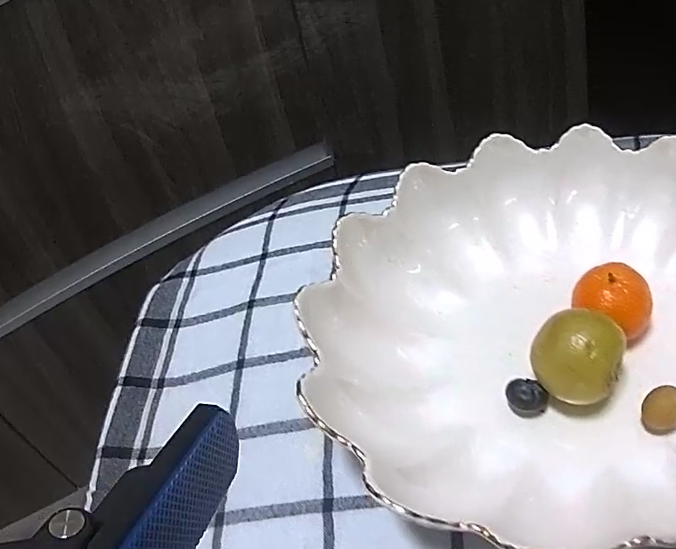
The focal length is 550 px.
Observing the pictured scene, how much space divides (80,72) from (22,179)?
0.444 feet

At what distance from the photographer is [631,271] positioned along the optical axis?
0.875ft

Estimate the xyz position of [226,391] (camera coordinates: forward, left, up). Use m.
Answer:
(0.338, 0.072, -0.073)

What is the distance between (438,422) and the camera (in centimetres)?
27.4

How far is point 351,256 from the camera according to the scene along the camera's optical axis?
319mm

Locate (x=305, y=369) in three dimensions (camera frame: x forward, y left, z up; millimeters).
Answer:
(335, 21, -58)

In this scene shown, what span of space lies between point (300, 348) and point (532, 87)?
0.60 m

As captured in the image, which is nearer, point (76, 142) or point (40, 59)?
point (40, 59)

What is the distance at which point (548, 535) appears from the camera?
18.8 centimetres

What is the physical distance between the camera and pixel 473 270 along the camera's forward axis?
0.34 metres

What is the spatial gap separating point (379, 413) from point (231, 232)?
257 millimetres

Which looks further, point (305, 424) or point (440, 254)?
point (440, 254)

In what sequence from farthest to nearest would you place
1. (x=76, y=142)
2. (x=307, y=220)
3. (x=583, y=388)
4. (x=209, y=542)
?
(x=76, y=142)
(x=307, y=220)
(x=209, y=542)
(x=583, y=388)

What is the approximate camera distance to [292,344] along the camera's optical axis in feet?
1.16

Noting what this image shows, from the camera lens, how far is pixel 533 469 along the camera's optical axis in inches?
9.39

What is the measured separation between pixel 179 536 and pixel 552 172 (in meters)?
0.33

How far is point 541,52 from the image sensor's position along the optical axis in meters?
0.71

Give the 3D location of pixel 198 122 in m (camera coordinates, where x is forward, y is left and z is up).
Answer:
(0.594, 0.164, 0.169)

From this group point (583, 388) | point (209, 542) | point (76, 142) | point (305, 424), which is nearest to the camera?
point (583, 388)

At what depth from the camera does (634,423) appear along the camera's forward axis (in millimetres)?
237

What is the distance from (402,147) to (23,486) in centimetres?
79.8

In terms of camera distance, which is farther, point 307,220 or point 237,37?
point 237,37

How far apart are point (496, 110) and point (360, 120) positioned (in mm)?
215
